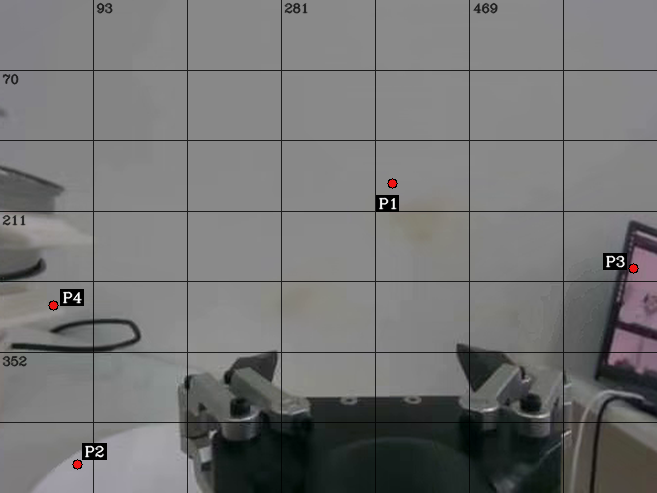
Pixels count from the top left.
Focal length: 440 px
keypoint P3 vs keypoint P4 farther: keypoint P3
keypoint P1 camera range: 0.696 m
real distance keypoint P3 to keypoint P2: 0.756 m
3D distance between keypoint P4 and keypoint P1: 0.489 m
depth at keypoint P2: 0.345 m
